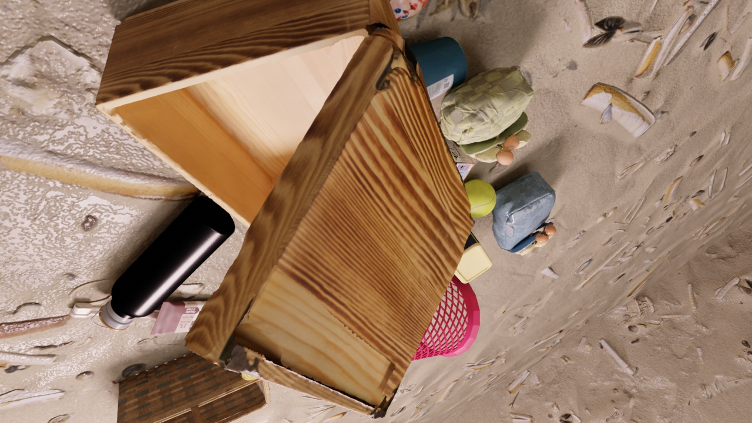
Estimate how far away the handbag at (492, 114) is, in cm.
69.1
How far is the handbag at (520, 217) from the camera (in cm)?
102.6
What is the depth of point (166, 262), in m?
0.65
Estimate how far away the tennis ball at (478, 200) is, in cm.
92.4
